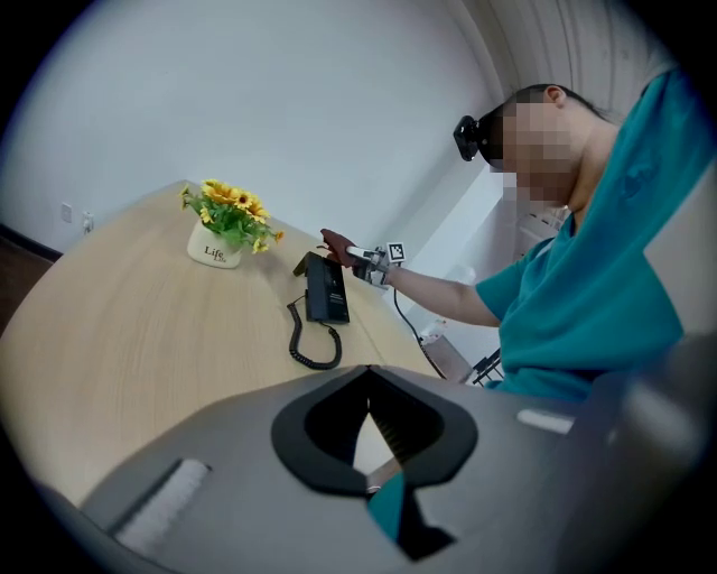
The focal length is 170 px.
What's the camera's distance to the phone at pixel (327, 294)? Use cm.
41.8

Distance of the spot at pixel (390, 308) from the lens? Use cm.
79.3

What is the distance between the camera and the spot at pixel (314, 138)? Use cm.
63.1

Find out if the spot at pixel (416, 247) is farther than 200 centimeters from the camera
no

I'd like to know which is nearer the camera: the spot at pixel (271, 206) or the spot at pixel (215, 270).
spot at pixel (215, 270)

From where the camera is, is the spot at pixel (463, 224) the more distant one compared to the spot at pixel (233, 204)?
yes

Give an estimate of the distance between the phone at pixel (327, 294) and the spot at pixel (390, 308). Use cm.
44.4

